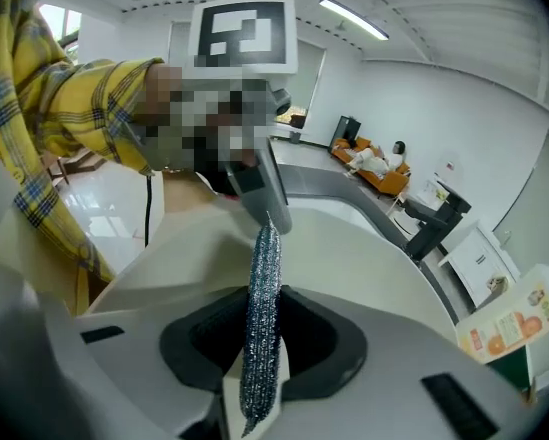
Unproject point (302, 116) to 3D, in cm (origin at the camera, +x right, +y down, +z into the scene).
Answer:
(68.9, -244.7, 311.9)

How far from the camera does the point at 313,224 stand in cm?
17.1

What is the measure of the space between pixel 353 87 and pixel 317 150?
70.92 inches

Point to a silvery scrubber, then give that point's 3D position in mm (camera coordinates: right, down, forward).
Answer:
(264, 286), at (-5, 36, 78)

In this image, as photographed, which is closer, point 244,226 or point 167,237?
point 167,237

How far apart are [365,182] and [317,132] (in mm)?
1796

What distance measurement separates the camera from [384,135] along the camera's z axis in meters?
2.337

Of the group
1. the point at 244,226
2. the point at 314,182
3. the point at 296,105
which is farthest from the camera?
the point at 296,105

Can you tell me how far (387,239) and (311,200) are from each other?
21.9cm

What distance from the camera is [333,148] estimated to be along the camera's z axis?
10.424ft

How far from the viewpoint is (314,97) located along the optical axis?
2807 mm

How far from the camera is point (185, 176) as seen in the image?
142 mm

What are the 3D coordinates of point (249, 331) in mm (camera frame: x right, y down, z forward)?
(-11, 53, 63)

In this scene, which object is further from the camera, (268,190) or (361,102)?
(361,102)

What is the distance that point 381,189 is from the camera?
2.213 m

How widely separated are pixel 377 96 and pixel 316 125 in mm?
1534

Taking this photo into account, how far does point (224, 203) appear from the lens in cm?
14.2

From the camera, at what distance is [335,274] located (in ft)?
0.572
